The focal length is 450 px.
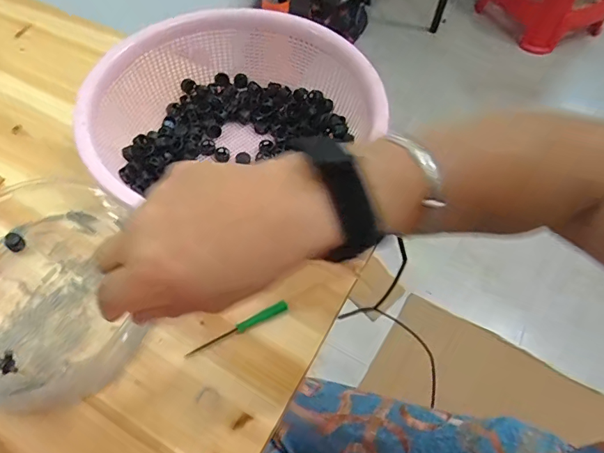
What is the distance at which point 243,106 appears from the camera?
1.728ft

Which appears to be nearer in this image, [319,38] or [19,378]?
[19,378]

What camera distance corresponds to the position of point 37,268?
16.24 inches

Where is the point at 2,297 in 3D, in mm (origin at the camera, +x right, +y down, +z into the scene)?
(-274, 65, 394)

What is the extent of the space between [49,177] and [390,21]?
1968mm

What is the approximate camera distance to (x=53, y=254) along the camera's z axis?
42.6cm

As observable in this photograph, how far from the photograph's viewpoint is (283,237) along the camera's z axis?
0.21m

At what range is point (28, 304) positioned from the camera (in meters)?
0.39

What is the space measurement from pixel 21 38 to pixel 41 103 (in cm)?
15.0

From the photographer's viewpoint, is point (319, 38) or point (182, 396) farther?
point (319, 38)

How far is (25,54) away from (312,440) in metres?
0.65

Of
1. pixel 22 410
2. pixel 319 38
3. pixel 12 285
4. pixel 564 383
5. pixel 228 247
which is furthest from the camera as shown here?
pixel 564 383

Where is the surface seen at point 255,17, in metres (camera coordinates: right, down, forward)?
(-0.050, -0.221, 0.472)

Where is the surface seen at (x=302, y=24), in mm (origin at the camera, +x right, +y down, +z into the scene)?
(-1, -212, 473)

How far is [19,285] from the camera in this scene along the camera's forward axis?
402 millimetres

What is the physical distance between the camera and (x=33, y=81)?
0.57 m

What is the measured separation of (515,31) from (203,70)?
2.11 meters

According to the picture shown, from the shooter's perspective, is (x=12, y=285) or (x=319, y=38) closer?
(x=12, y=285)

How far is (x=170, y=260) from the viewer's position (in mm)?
201

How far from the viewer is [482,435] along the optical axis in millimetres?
537

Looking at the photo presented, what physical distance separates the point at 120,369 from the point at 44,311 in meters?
0.09

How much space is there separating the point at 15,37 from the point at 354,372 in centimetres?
101.2

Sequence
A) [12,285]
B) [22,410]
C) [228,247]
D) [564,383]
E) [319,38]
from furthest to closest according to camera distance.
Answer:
1. [564,383]
2. [319,38]
3. [12,285]
4. [22,410]
5. [228,247]
